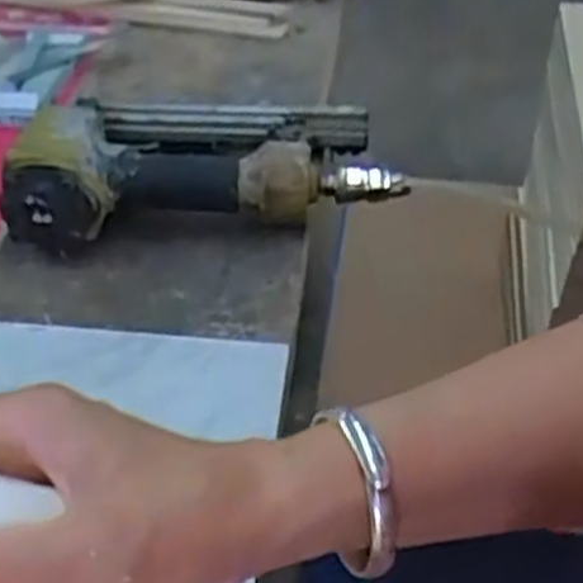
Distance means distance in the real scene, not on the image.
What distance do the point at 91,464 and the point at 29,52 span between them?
62.9 centimetres

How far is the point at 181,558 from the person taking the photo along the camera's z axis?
0.277m

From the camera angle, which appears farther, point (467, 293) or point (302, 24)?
point (467, 293)

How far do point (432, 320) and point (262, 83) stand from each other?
33.7 centimetres

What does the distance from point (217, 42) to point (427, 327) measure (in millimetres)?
357

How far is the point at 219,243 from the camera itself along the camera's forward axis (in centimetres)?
64.5

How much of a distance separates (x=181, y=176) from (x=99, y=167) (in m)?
0.055

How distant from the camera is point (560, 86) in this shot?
83.1cm

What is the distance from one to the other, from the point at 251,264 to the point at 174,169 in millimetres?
82

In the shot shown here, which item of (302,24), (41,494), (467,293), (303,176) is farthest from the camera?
(467,293)

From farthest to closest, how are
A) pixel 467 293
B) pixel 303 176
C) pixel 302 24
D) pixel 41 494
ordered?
pixel 467 293, pixel 302 24, pixel 303 176, pixel 41 494

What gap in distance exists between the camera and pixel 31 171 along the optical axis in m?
0.601

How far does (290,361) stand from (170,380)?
0.070 m

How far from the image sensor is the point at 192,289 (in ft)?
2.020

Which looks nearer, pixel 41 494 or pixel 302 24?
pixel 41 494

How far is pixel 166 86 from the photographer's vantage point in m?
0.813

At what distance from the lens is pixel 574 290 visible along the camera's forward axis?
2.285 ft

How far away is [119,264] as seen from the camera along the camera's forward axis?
0.625 m

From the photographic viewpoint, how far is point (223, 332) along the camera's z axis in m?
0.581

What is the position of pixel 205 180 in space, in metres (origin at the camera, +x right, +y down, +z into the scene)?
(-0.057, -0.071, 0.653)

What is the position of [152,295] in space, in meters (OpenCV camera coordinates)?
(-0.088, 0.004, 0.611)

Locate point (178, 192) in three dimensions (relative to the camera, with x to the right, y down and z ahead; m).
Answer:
(-0.074, -0.063, 0.642)
